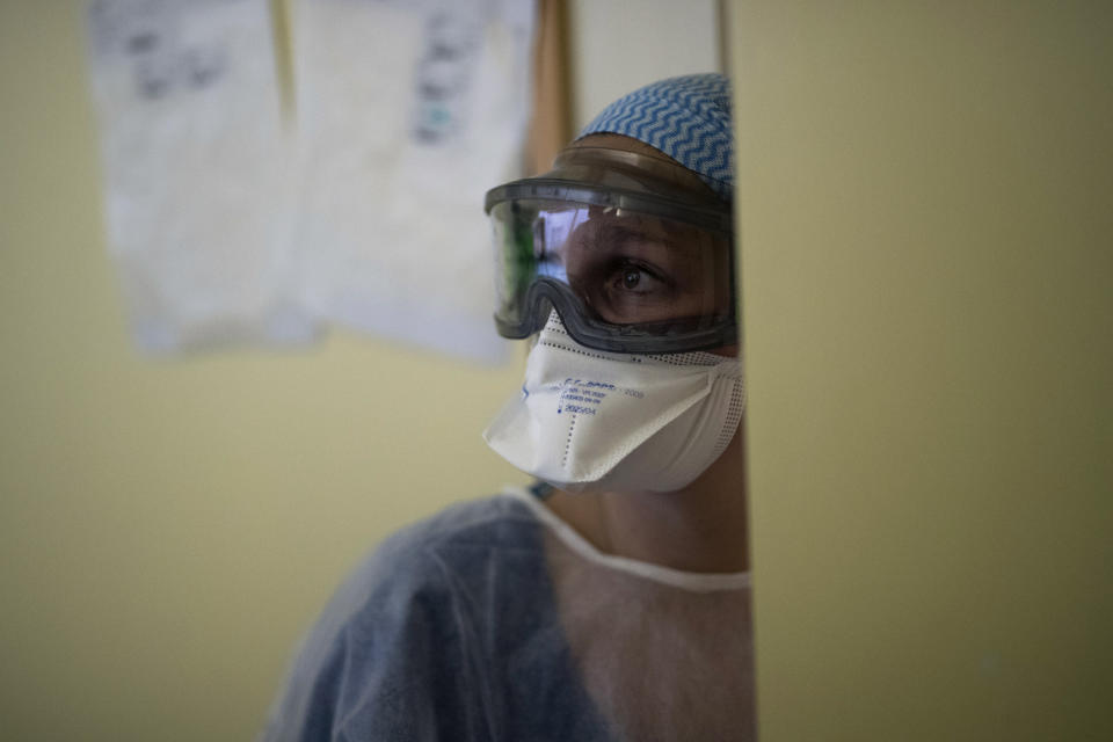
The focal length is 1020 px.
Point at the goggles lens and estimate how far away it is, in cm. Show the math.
Position in the image: (613, 277)
Edge pixels: (497, 252), (732, 300)
Apparent size = √((732 − 497)² + (300 − 252)²) = 240 px
Physical size ≈ 14.1 cm
Depth = focal length × physical size / apparent size = 1020 × 14.1 / 240 = 59.9 cm
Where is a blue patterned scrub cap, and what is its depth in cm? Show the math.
Position in the image: (679, 124)
Edge pixels: (615, 101), (733, 144)
Apparent size = √((733 − 615)² + (144 − 101)²) = 126 px
Physical size ≈ 7.6 cm
Depth = focal length × physical size / apparent size = 1020 × 7.6 / 126 = 61.5 cm
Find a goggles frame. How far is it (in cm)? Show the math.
Position in the image: (576, 307)
Edge pixels: (484, 210), (736, 317)
Apparent size = √((736 − 484)² + (317 − 210)²) = 274 px
Physical size ≈ 16.0 cm
Depth = focal length × physical size / apparent size = 1020 × 16.0 / 274 = 59.6 cm
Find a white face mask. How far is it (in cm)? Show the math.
Position in the image: (618, 415)
Edge pixels: (490, 424), (741, 413)
Apparent size = √((741 − 490)² + (424 − 413)²) = 251 px
Physical size ≈ 14.6 cm
Depth = focal length × physical size / apparent size = 1020 × 14.6 / 251 = 59.3 cm
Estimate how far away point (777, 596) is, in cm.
42.3
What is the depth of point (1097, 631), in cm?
39.1
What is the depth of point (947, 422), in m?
0.404
